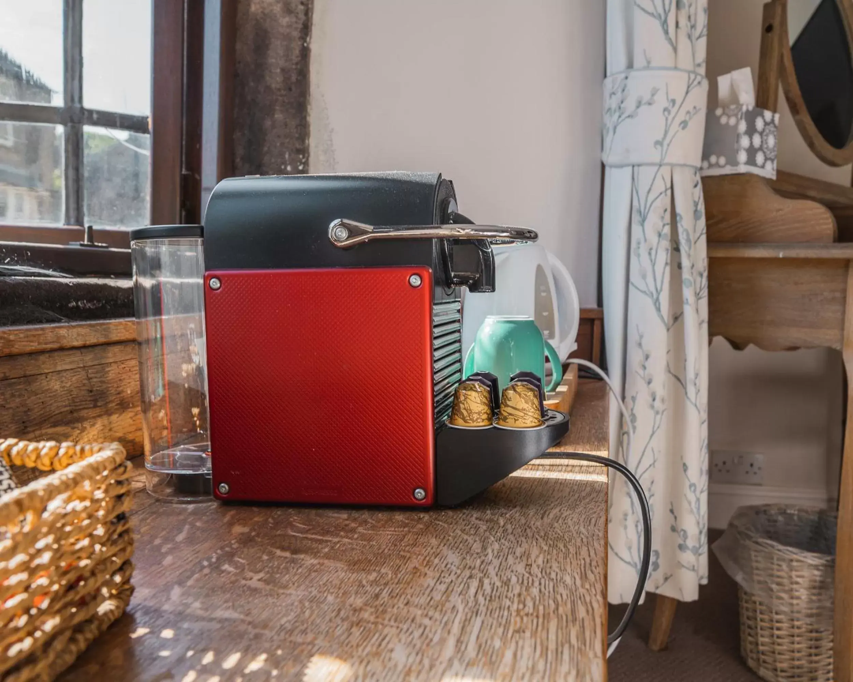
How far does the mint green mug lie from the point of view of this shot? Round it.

103cm

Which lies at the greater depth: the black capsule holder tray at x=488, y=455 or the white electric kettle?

the white electric kettle

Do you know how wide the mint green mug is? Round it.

8cm

